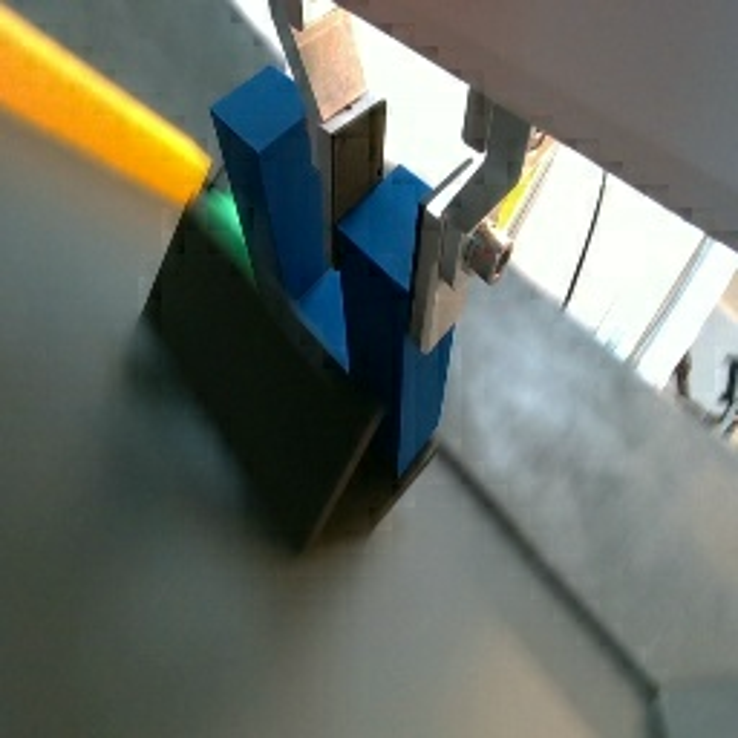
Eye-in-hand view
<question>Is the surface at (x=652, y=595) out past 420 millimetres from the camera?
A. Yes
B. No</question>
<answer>B</answer>
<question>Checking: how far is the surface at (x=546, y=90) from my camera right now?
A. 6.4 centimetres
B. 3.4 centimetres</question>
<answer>A</answer>
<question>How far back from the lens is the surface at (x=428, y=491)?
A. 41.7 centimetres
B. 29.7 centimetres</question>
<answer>B</answer>
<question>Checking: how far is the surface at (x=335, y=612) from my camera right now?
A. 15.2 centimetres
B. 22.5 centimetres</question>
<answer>A</answer>
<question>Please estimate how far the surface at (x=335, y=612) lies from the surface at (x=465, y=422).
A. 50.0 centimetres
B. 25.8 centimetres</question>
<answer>B</answer>
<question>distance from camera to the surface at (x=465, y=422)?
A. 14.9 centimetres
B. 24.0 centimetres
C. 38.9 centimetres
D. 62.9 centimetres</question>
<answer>C</answer>
